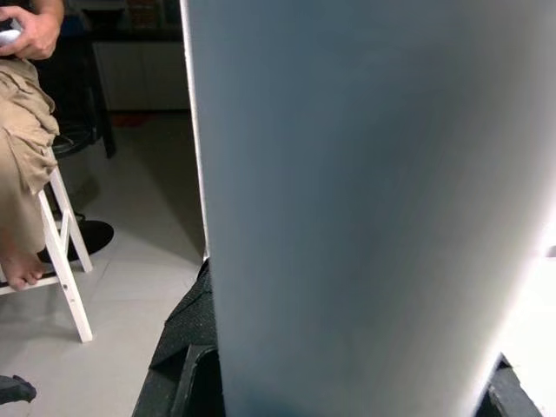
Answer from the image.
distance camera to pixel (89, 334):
1.08m
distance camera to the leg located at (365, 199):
0.06m
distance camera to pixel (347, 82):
0.05m
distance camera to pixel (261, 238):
0.07m
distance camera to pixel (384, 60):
0.05m
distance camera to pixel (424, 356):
0.08m
